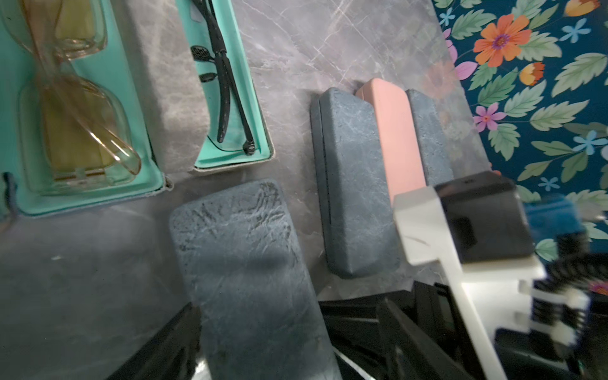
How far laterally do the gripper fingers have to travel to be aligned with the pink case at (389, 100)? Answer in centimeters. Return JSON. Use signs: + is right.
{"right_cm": 11.0}
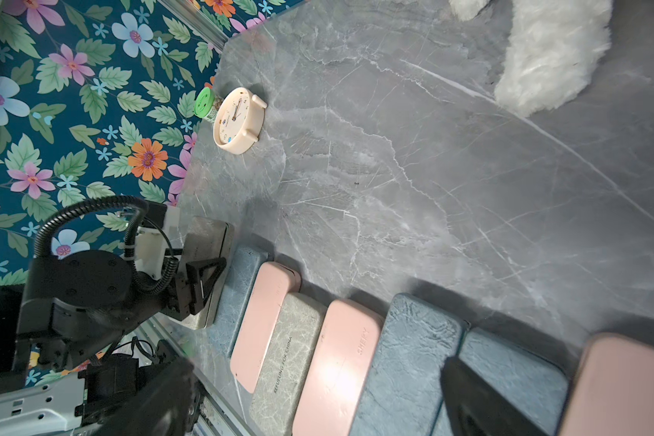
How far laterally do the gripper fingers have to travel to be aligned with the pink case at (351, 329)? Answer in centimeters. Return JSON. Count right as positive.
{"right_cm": 4.7}
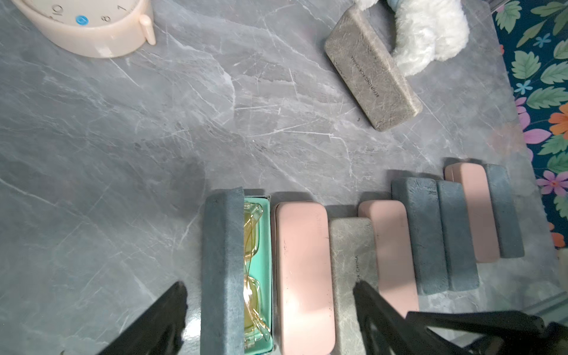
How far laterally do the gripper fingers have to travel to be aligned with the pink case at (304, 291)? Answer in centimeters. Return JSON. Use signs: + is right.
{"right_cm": 3.4}
